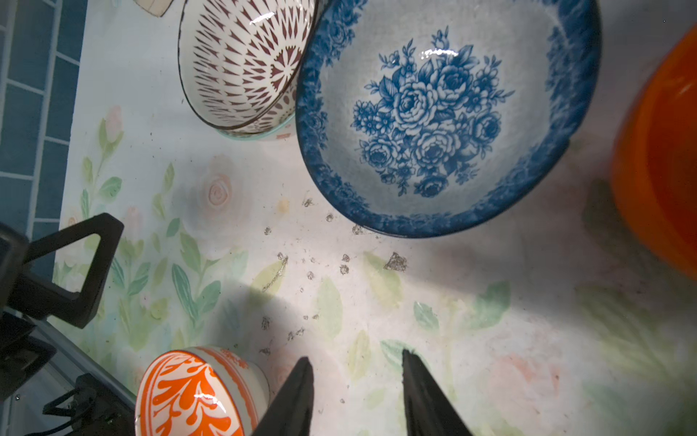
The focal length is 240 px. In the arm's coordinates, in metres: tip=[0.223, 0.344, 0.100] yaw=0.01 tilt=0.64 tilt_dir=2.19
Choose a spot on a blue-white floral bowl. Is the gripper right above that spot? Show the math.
Blue-white floral bowl: at (446, 91)
Where the gripper would land: (402, 306)
Gap right in the image ≈ 0.033 m
Gap up in the image ≈ 0.128 m
Image right, in the arm's axes = (cos(yaw), sin(yaw)) = (cos(0.01), sin(0.01)) = (1.000, 0.010)
Image up, in the arm's axes = (-sin(yaw), cos(yaw)) = (-0.010, 1.000)
Move = gap right × image right + gap up × image up = 0.033 × (1.000, 0.010) + 0.128 × (-0.010, 1.000) = (0.032, 0.128) m
Goal = tip + move = (0.223, 0.344) + (0.032, 0.128) = (0.255, 0.472) m
Length of the move = √(0.032² + 0.128²) = 0.132 m
Lined up (within 0.02 m)? 0.132 ≥ 0.02, so no
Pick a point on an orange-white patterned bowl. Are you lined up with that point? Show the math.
Orange-white patterned bowl: at (202, 392)
Where the gripper would land: (402, 306)
Gap right in the image ≈ -0.178 m
Gap up in the image ≈ -0.085 m
Image right, in the arm's axes = (cos(yaw), sin(yaw)) = (cos(0.01), sin(0.01)) = (1.000, 0.010)
Image up, in the arm's axes = (-sin(yaw), cos(yaw)) = (-0.010, 1.000)
Move = gap right × image right + gap up × image up = -0.178 × (1.000, 0.010) + (-0.085) × (-0.010, 1.000) = (-0.177, -0.087) m
Goal = tip + move = (0.223, 0.344) + (-0.177, -0.087) = (0.046, 0.257) m
Length of the move = √((-0.177)² + (-0.087)²) = 0.197 m
Lined up (within 0.02 m)? 0.197 ≥ 0.02, so no
